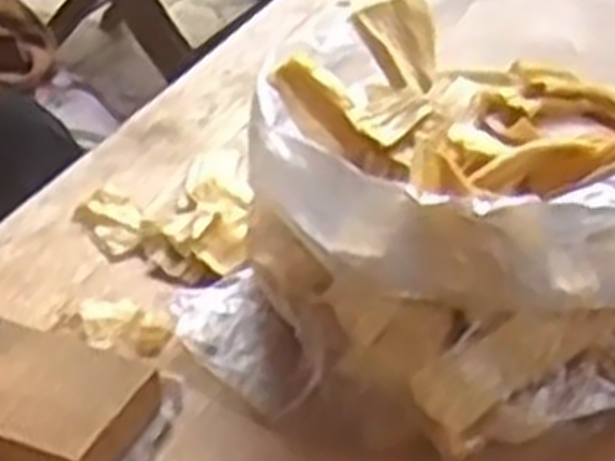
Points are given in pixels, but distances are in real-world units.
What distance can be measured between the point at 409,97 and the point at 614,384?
134 mm

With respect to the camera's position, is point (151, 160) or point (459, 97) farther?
point (151, 160)

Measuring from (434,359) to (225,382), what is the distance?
92 mm

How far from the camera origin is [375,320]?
491 millimetres

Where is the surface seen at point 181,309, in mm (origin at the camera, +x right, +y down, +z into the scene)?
(-54, 34, 556)

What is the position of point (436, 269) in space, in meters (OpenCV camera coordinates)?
(0.046, 0.014, 0.470)

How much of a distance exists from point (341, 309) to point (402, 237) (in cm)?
4.8

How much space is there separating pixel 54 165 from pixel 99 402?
1.143 ft

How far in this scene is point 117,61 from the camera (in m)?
1.888

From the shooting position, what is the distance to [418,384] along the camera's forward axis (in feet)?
1.587

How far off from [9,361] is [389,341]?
0.148 m

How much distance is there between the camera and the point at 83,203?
0.647m

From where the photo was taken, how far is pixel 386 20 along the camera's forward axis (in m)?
0.539

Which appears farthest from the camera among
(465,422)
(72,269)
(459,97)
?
(72,269)

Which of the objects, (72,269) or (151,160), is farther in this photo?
(151,160)

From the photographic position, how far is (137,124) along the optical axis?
725 millimetres

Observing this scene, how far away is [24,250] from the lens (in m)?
0.625

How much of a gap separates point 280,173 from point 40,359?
4.78 inches

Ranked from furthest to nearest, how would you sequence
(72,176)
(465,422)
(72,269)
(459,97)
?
(72,176) > (72,269) > (459,97) > (465,422)

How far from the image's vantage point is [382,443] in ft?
1.641

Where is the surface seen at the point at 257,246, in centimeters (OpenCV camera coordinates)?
(-2.1, 0.7, 54.4)

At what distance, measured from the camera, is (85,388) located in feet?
1.616
